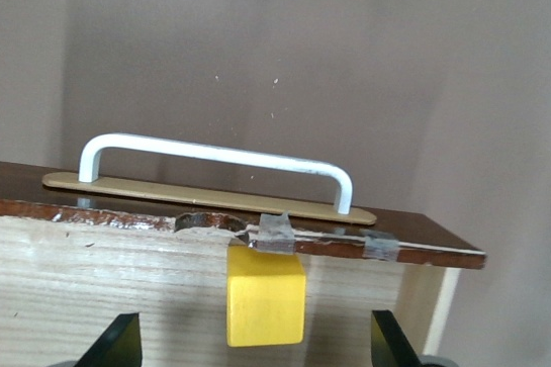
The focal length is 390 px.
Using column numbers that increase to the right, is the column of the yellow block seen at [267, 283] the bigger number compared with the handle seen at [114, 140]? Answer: yes
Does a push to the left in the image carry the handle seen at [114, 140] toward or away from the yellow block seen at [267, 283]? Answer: away from
